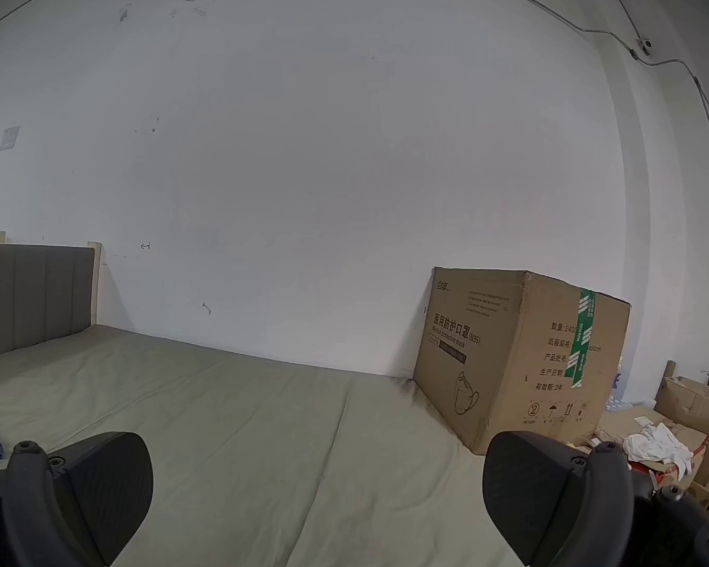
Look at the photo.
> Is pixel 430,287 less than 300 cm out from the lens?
yes
